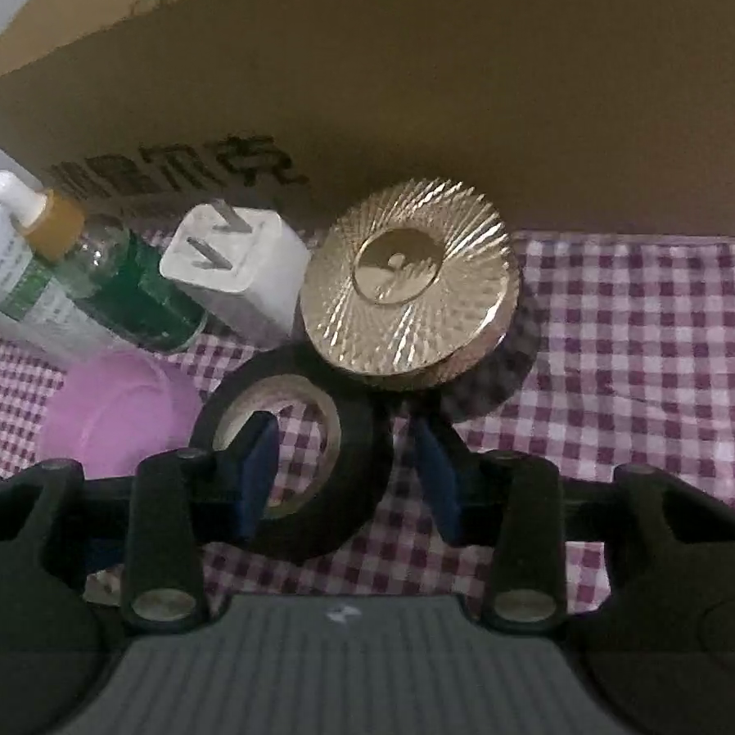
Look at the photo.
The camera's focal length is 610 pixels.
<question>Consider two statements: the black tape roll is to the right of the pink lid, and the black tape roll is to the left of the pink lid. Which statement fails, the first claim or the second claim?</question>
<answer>the second claim</answer>
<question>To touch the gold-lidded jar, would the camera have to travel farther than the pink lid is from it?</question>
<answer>no</answer>
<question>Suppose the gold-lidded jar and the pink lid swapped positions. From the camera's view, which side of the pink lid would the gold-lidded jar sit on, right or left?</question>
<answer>left</answer>
